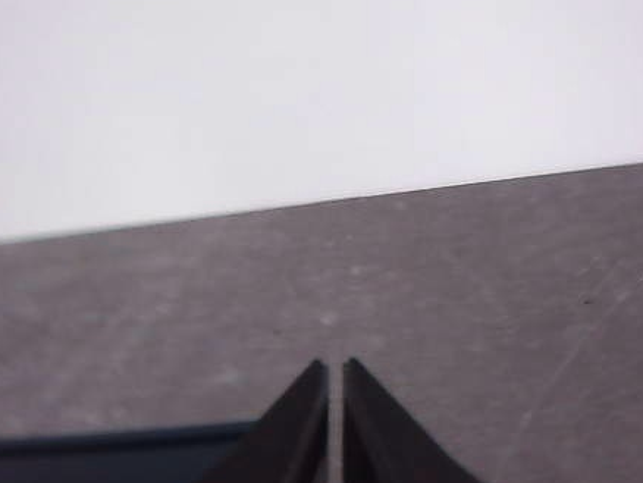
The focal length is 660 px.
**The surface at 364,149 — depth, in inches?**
28.4 in, roughly.

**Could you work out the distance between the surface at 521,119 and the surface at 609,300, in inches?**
My estimate is 11.3 in.

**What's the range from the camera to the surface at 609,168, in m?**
Looks like 0.705 m.

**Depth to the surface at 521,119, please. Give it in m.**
I'd say 0.695 m.

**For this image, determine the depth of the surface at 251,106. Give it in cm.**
Maybe 71.4 cm.

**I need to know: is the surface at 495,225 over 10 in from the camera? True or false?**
True.

